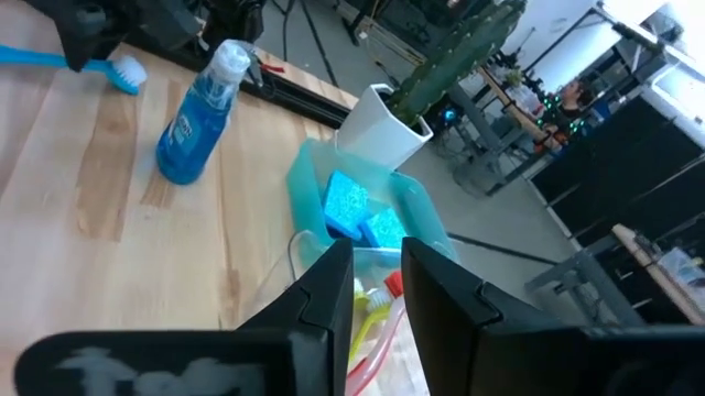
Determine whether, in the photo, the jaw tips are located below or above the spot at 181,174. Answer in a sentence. In the photo, the jaw tips are below the spot at 181,174.
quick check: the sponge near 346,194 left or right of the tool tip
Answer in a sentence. From the hand's current position, the sponge near 346,194 is to the left.
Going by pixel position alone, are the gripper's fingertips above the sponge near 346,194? No.
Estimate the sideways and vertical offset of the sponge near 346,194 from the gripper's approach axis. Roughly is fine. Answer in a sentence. In gripper coordinates, pointing the fingers straight at the sponge near 346,194 calls for a shift of 2 cm left and 12 cm down.
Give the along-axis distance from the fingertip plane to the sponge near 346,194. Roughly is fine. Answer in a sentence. The approach depth from the fingertips to the sponge near 346,194 is about 38 cm.
